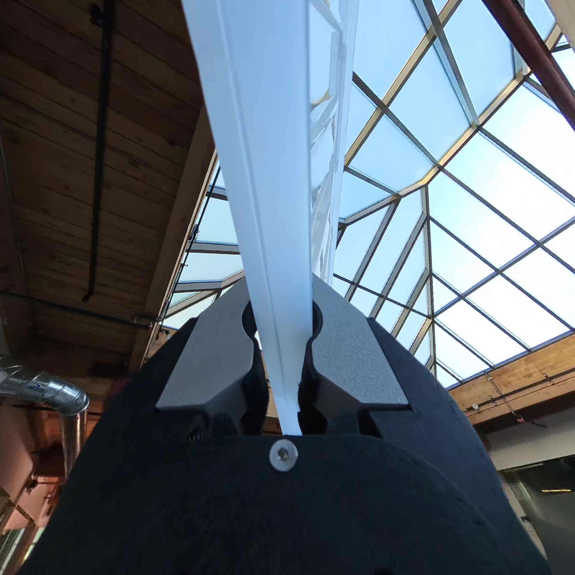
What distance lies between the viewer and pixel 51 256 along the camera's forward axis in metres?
2.22

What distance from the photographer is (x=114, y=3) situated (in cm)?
123.1

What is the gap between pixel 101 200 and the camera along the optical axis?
6.267 ft

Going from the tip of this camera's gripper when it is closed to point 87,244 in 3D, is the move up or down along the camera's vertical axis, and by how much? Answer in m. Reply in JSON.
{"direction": "up", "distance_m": 0.374}

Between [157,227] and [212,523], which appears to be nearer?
[212,523]

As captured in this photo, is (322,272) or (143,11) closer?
(322,272)

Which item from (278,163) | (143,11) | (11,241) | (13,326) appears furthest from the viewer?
(13,326)

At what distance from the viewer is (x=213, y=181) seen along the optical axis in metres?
2.59

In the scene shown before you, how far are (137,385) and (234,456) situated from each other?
0.04 meters

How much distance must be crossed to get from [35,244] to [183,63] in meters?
2.01

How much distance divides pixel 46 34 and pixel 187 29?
0.74 meters

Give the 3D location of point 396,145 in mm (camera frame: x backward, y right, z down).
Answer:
(-3694, 1676, -2181)

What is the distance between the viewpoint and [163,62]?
139.2 centimetres

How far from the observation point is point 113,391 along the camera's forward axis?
9.939ft

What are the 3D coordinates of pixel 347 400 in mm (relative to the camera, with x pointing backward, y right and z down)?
(-65, 16, 31)

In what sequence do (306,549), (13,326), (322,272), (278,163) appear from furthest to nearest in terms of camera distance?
(13,326) > (322,272) > (278,163) > (306,549)

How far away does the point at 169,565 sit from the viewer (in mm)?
38

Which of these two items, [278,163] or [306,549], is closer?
[306,549]

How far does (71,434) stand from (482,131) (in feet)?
25.01

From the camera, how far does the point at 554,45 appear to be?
3.45 m

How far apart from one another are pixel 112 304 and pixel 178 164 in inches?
72.43

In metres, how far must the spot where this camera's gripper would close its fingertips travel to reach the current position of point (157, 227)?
2.31

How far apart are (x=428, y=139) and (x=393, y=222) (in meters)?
1.46

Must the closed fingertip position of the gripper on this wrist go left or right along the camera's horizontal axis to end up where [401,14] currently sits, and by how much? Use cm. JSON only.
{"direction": "right", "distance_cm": 110.5}

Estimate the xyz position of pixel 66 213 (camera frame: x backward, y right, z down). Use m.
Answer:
(-1.966, -1.805, -0.599)

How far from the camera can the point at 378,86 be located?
2759 mm

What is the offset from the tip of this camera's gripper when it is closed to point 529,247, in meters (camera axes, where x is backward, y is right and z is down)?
(-4.531, 4.708, -0.757)
